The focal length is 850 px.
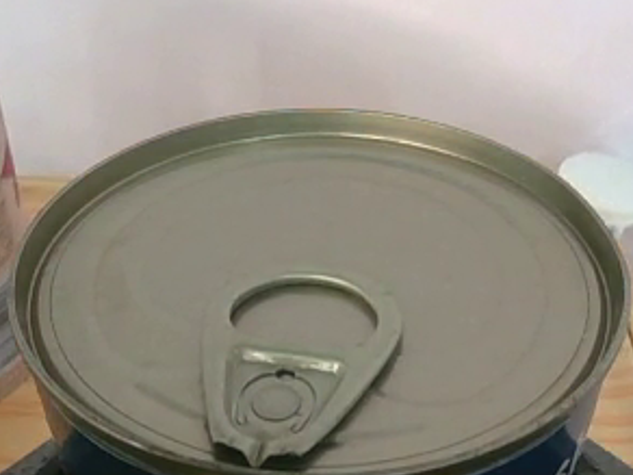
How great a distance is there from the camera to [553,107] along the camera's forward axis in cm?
31.4

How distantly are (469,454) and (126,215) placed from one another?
58mm

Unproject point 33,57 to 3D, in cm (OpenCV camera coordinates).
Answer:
(-15.5, -9.7, 48.3)

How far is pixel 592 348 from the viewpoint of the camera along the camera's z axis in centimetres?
9.1

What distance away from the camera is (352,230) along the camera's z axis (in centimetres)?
10.9

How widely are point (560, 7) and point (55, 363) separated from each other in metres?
0.249

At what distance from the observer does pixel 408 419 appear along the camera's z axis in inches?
3.22

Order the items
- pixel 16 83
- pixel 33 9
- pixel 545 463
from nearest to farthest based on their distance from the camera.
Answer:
pixel 545 463
pixel 33 9
pixel 16 83

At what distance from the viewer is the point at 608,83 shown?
0.298 meters

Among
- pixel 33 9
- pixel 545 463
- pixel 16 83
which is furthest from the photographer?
pixel 16 83

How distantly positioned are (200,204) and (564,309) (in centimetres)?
4.9

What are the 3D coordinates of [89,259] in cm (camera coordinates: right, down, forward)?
(-2.8, 0.3, 10.5)

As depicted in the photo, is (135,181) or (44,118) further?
(44,118)

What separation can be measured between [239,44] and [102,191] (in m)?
0.282

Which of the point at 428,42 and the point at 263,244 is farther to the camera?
the point at 428,42

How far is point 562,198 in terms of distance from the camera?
0.111 m

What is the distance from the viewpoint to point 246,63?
1.283 feet

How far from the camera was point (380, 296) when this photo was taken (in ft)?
0.315

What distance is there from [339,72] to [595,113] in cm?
10.9

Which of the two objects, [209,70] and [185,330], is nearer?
[185,330]

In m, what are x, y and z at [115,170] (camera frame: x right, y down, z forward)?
(-0.027, -0.009, 0.119)

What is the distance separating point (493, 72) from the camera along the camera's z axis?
0.321 metres
